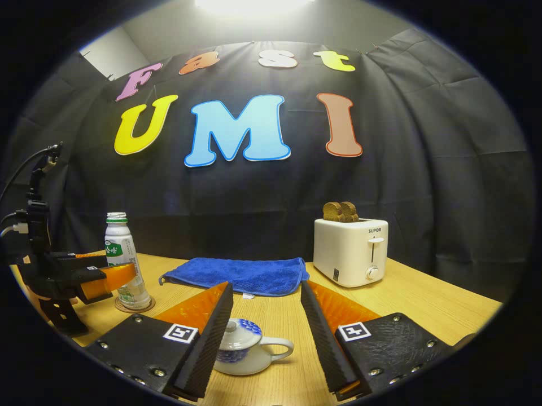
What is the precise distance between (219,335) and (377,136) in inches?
35.47

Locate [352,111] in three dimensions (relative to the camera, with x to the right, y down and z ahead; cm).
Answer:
(37.6, -47.8, 66.9)

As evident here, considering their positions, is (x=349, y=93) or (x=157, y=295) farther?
(x=349, y=93)

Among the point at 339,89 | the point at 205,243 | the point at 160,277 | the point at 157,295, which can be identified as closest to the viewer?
the point at 157,295

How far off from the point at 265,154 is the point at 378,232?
18.27 inches

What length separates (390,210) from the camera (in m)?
0.618

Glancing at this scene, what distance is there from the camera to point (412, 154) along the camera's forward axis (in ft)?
1.733

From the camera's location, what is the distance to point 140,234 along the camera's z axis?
0.589 m

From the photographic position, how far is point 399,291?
269mm

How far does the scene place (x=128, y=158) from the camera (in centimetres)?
58.1

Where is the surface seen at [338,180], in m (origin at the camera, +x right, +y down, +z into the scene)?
(0.255, -0.096, 0.644)

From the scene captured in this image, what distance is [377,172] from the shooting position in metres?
0.659

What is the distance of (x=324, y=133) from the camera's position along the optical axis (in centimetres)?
64.9

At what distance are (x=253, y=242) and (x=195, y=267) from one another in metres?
0.225

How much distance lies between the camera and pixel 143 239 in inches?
23.20

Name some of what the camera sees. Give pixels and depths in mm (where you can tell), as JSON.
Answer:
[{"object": "folded blue towel", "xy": [241, 275], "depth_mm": 414}, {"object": "wooden table", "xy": [424, 304]}, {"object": "small white teapot", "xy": [244, 354]}, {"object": "blue-patterned lid", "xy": [240, 330]}, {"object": "white toaster", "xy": [352, 251], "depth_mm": 344}]

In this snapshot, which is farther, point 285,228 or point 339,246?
point 285,228

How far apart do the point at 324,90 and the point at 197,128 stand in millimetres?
608
